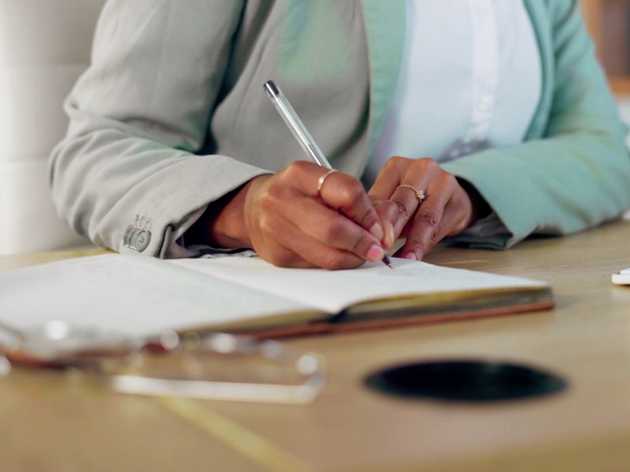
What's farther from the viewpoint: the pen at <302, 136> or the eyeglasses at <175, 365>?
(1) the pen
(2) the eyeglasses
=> (1) the pen
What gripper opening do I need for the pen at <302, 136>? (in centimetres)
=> 0.8 cm
